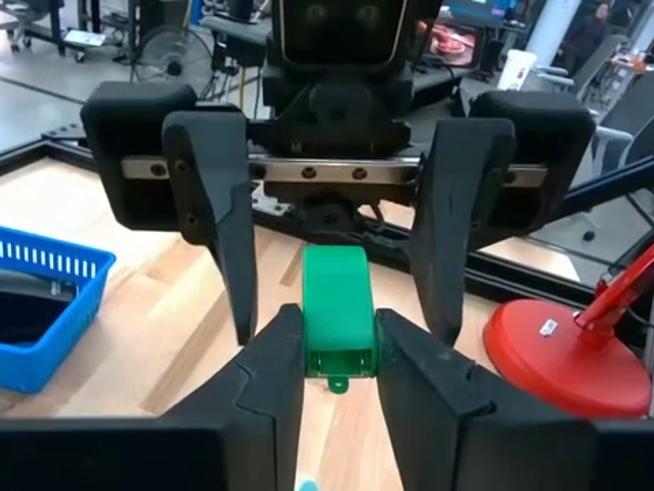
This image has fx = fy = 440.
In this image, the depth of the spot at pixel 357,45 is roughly 16.5 centimetres.
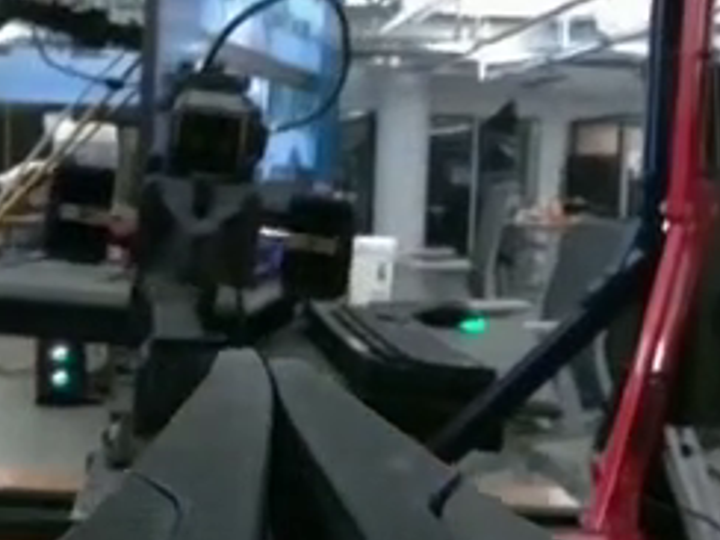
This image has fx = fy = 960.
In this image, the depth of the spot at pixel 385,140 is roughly 456.7 centimetres.
